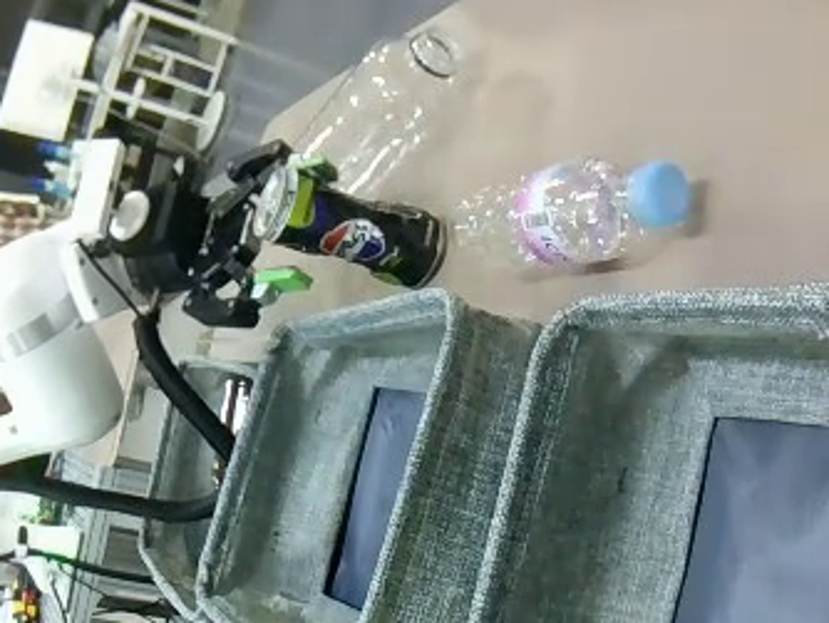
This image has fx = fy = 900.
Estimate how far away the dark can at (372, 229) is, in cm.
66.2
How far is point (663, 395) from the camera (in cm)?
38.8
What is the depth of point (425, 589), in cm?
42.2
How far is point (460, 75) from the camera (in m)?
0.67
